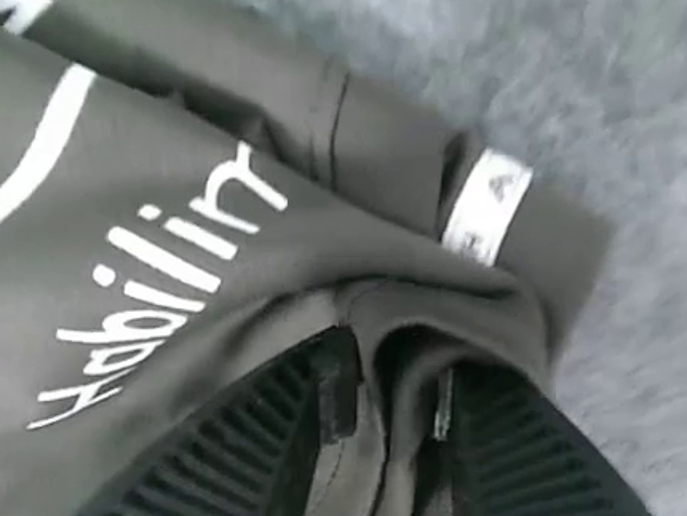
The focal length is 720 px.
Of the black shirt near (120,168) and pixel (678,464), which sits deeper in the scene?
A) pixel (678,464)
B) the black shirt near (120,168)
A
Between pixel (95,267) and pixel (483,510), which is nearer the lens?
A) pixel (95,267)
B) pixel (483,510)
B
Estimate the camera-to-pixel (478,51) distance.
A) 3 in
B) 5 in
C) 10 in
B
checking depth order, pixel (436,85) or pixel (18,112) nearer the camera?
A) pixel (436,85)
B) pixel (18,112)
B
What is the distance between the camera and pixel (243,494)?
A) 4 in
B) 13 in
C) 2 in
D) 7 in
A
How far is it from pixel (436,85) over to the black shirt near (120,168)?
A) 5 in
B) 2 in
B
